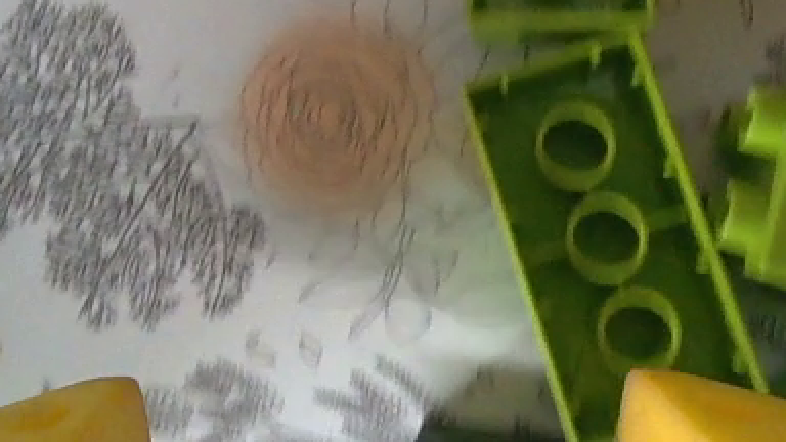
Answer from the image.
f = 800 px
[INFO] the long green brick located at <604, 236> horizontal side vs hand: right
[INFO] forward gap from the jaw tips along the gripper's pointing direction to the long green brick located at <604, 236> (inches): 1.7
